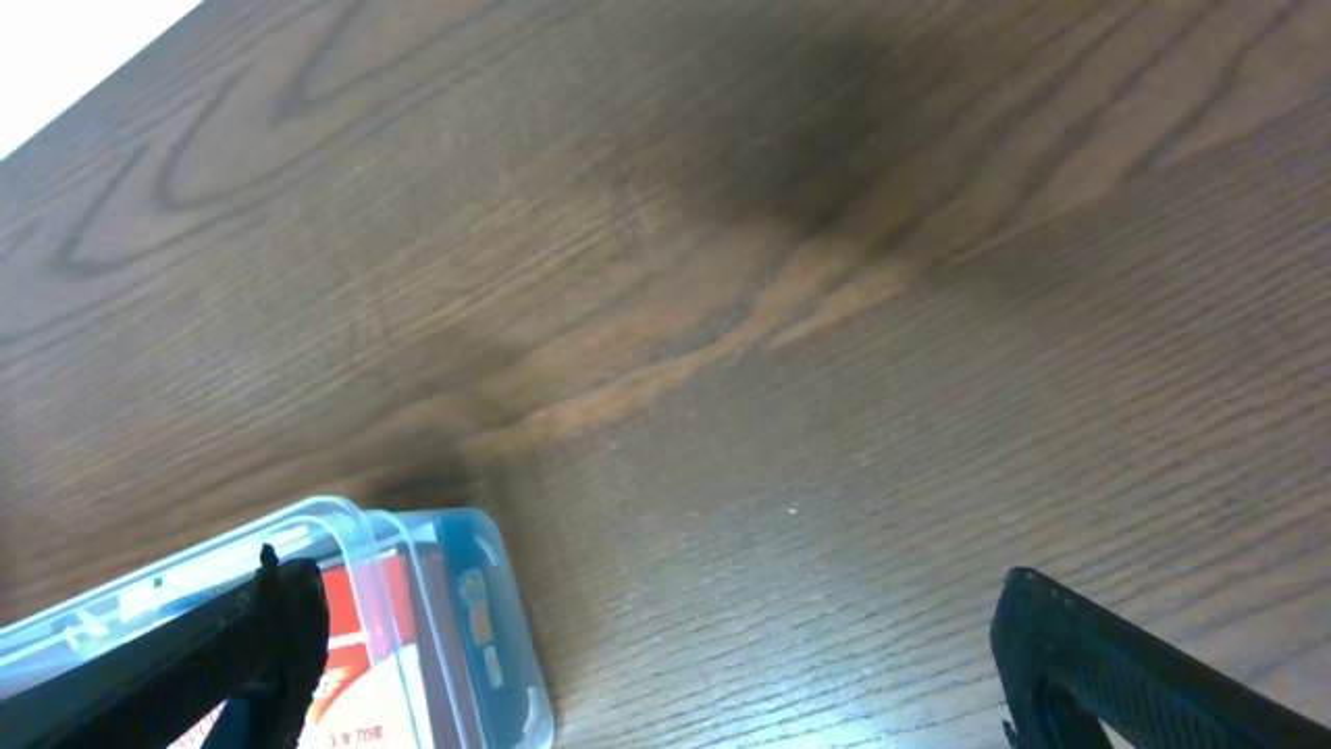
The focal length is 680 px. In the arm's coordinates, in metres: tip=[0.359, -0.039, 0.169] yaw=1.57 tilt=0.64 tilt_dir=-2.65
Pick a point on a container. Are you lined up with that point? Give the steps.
Container: pixel (431, 683)
Where the gripper would land if lowered straight down: (813, 517)
Gap right in the image ≈ -0.132 m
Gap up in the image ≈ -0.060 m
Image right, in the arm's axes = (cos(yaw), sin(yaw)) = (cos(1.57), sin(1.57)) = (0.001, 1.000)
Image up, in the arm's axes = (-sin(yaw), cos(yaw)) = (-1.000, 0.001)
Move = gap right × image right + gap up × image up = -0.132 × (0.001, 1.000) + (-0.060) × (-1.000, 0.001) = (0.060, -0.132) m
Goal = tip + move = (0.359, -0.039) + (0.060, -0.132) = (0.419, -0.171) m
Length of the move = √(0.060² + (-0.132)²) = 0.145 m
Lined up (within 0.02 m)? 0.145 ≥ 0.02, so no
